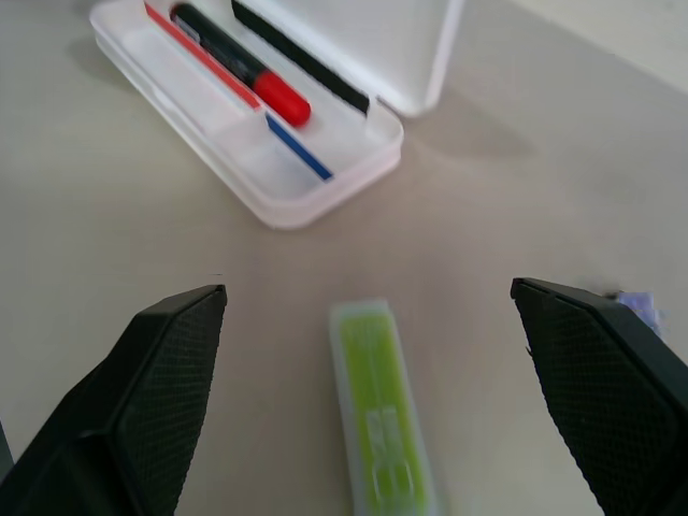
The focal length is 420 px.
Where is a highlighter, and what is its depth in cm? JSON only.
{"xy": [382, 413], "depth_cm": 15.6}
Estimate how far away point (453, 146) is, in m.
0.224
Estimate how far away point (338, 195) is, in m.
0.207
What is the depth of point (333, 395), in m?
0.159
